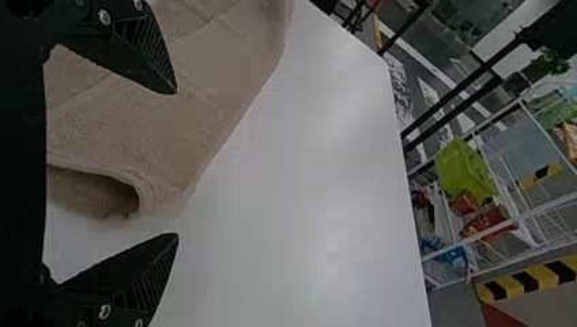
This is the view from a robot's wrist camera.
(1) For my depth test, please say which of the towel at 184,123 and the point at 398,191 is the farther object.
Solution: The point at 398,191 lies farther out.
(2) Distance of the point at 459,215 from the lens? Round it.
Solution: It's about 159 cm away.
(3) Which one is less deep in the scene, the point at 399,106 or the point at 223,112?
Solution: The point at 223,112 sits closer.
